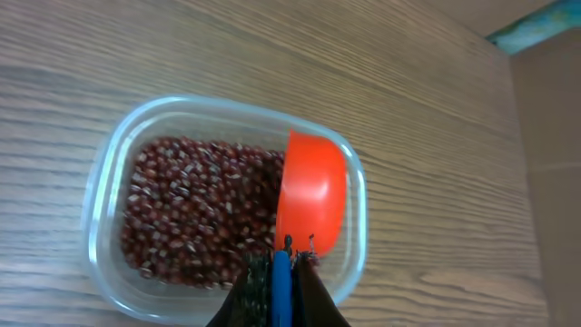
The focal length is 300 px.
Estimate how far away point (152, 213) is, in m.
0.171
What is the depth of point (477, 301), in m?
0.342
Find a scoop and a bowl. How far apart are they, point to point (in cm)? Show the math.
Scoop: at (313, 187), depth ≈ 12.2 cm
Bowl: at (202, 118), depth ≈ 16.9 cm
Gap across the image ≈ 6.9 cm
Depth gap = 16.9 − 12.2 = 4.7 cm
Distance = √(gap across the image² + depth gap²) = √(6.9² + 4.7²) = 8.3 cm
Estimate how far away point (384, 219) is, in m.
0.302
